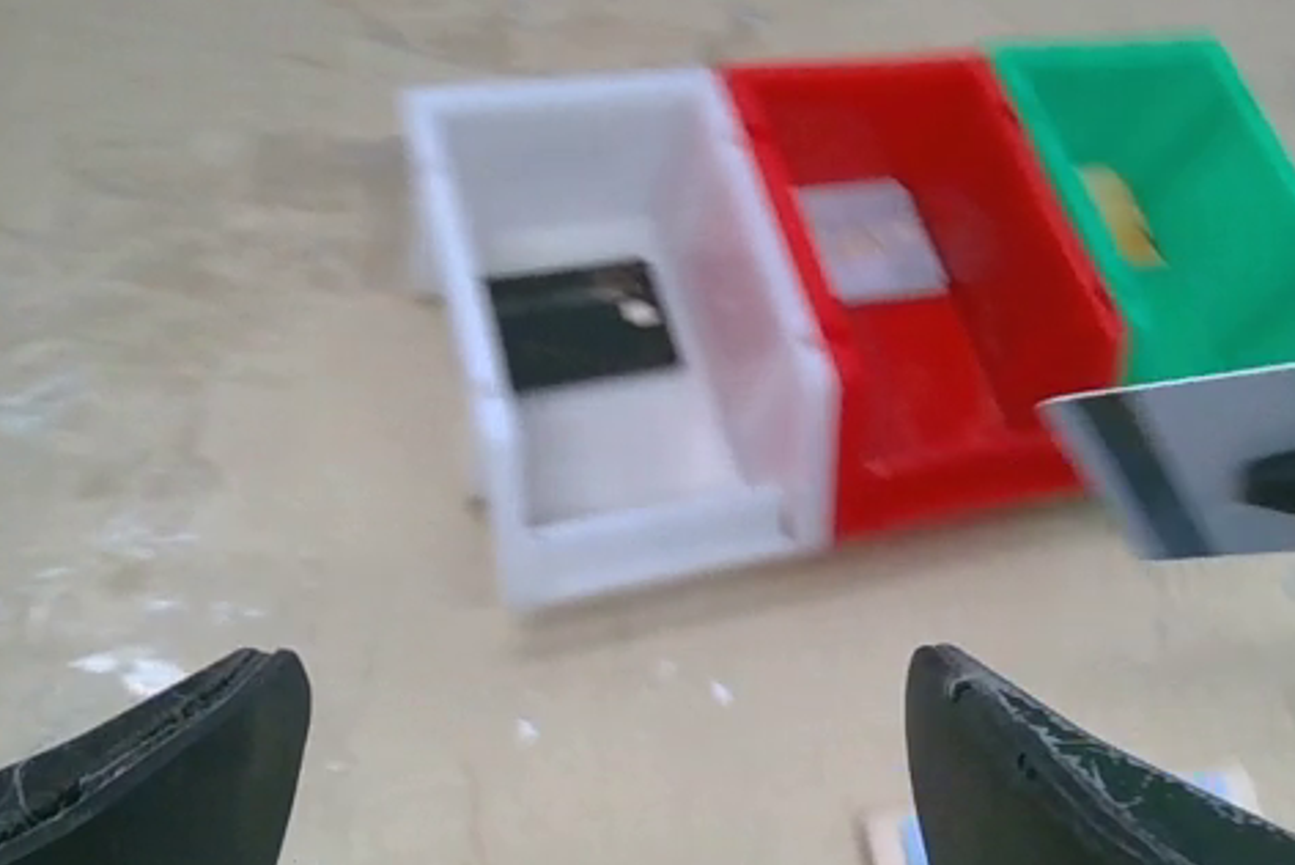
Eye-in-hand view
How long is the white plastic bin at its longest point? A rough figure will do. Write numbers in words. nineteen centimetres
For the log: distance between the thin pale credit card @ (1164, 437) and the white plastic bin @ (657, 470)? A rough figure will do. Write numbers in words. twenty-three centimetres
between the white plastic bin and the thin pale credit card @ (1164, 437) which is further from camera the white plastic bin
